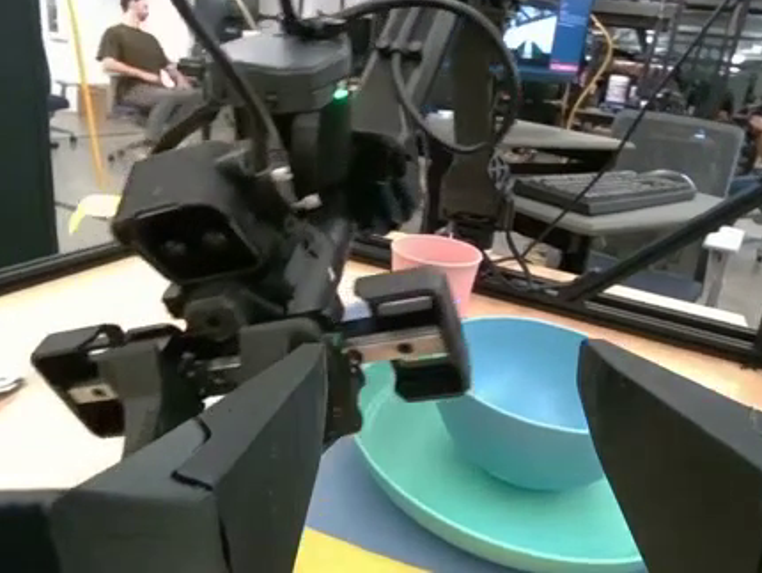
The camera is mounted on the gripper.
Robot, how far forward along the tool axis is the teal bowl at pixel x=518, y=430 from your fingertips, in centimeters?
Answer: Roughly 17.7 cm.
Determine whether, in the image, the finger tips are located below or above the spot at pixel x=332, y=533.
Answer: Above.
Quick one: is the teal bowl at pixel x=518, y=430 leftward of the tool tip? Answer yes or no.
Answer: No
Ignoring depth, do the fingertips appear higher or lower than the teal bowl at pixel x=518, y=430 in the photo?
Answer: Higher.
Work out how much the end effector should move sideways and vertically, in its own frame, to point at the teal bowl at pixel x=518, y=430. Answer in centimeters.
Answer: 5.9 cm to the right, then 14.6 cm down.
